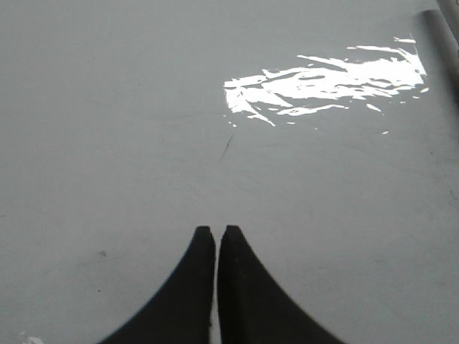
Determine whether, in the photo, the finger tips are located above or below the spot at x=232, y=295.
Above.

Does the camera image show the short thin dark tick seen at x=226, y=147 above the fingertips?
Yes.

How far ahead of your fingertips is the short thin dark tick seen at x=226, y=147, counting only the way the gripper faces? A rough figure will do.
10 centimetres.

